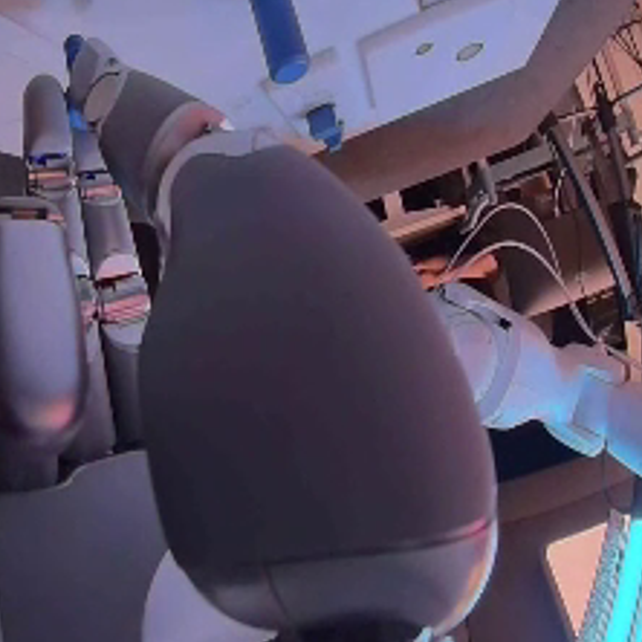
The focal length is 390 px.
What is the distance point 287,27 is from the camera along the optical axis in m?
0.12

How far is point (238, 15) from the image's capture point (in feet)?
0.51

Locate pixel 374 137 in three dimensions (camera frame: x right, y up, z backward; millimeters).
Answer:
(65, 157, -416)

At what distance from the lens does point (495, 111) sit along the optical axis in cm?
47.7

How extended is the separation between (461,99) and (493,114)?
0.415 feet

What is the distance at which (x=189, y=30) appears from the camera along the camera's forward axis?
15.2 cm

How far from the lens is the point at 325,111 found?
0.901 ft

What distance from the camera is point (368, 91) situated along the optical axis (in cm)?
28.6

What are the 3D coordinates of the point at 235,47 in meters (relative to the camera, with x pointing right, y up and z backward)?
(-0.039, 0.114, -0.179)

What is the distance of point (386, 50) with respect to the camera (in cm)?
22.7

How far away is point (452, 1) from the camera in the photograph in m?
0.20

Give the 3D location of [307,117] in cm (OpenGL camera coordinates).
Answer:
(-0.5, 12.2, -28.0)

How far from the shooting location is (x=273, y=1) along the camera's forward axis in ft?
0.41
